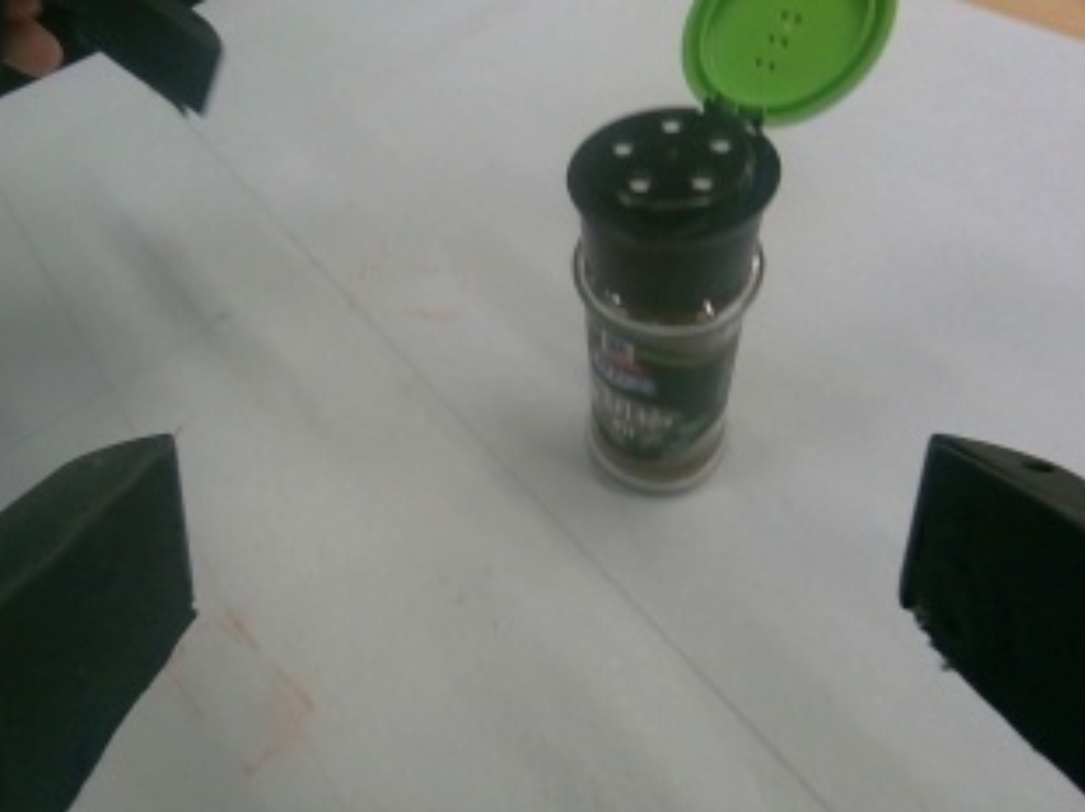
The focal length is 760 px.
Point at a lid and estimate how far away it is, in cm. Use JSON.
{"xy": [778, 54], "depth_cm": 15.7}
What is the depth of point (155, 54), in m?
0.208
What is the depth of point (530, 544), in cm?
22.2
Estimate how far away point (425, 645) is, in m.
0.210
